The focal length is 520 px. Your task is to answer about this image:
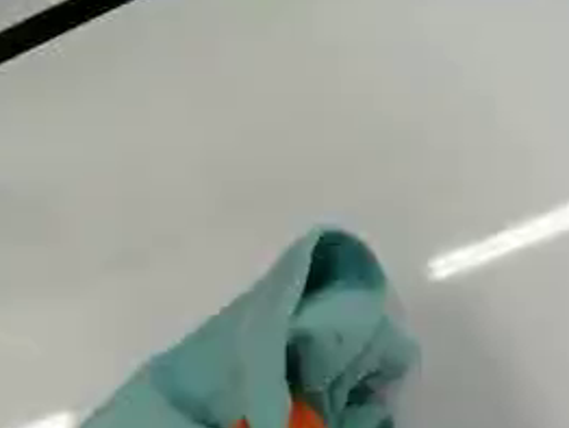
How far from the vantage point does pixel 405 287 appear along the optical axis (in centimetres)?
27.2

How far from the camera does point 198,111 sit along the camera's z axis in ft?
1.200

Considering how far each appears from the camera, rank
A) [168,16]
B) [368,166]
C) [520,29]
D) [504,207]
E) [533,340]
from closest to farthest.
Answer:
[533,340]
[504,207]
[368,166]
[520,29]
[168,16]

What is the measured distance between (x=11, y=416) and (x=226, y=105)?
0.764ft

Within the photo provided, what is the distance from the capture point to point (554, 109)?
0.315m

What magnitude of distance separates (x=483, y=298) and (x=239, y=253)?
0.134 m

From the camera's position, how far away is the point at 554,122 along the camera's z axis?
0.311m

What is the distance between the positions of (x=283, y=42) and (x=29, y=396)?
0.279 metres

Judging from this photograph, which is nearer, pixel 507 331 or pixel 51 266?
pixel 507 331

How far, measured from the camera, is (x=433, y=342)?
0.829ft

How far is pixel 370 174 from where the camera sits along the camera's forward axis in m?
0.314

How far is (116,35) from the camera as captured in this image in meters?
0.422

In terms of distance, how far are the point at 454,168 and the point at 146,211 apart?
0.604 feet

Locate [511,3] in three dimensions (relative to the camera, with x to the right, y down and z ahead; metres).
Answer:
(0.142, -0.127, 0.364)

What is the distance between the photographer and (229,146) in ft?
1.132

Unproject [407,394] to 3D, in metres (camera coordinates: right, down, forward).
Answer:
(0.060, 0.086, 0.240)

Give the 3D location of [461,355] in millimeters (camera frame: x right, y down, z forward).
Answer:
(87, 69, 247)

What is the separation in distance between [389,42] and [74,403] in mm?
294

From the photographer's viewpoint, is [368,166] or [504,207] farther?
[368,166]

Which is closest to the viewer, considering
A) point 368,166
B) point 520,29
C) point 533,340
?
point 533,340

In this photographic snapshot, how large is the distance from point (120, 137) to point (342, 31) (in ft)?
0.535

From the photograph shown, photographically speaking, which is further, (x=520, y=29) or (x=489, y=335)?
(x=520, y=29)

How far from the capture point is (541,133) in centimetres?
30.8
